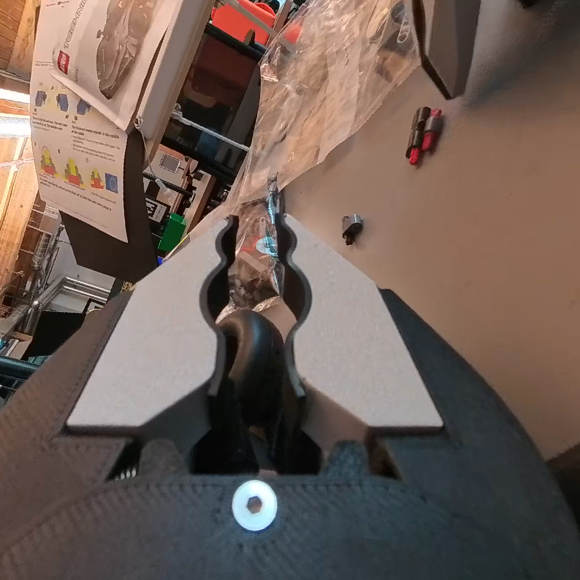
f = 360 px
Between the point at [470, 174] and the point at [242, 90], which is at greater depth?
Of the point at [470, 174] and the point at [242, 90], the more distant from the viewpoint is the point at [242, 90].
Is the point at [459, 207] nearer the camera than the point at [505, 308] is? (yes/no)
no
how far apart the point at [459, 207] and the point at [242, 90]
The real-world distance between the point at [459, 207] and the point at [242, 90] is approximately 136.9 cm.
